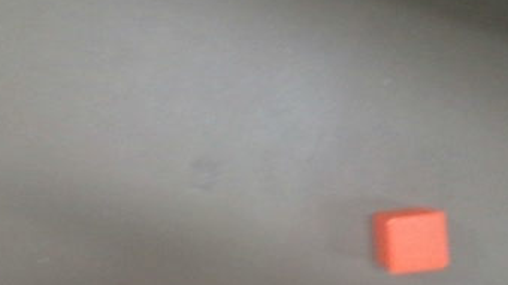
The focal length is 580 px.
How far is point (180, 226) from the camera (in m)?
0.554
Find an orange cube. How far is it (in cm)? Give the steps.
Location: (411, 233)
Edges: (373, 244), (446, 237)
Size in the image = sqrt((446 - 373)**2 + (244 - 237)**2) = 73 px
Physical size ~ 6.3 cm
Depth = focal length * physical size / size in the image = 580 * 6.3 / 73 = 50.1 cm
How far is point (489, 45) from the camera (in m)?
0.535
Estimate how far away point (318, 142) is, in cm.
54.5
